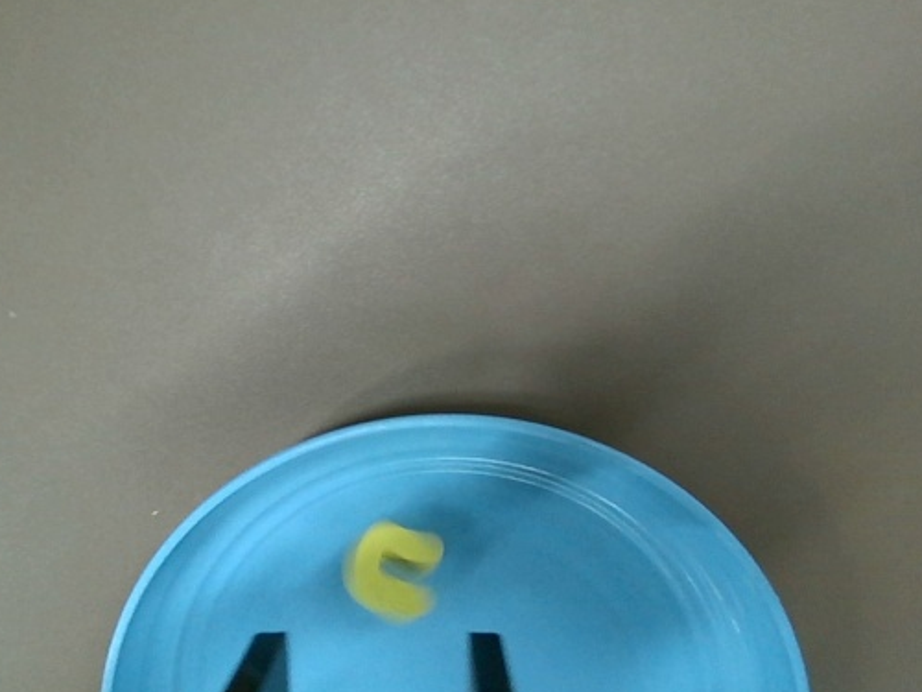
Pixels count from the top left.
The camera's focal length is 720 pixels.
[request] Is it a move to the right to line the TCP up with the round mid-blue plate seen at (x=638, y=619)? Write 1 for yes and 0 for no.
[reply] 1
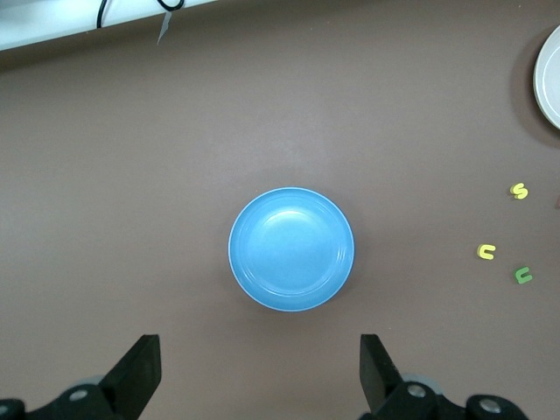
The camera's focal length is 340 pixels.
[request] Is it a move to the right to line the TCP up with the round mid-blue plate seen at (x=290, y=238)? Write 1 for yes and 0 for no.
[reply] 1
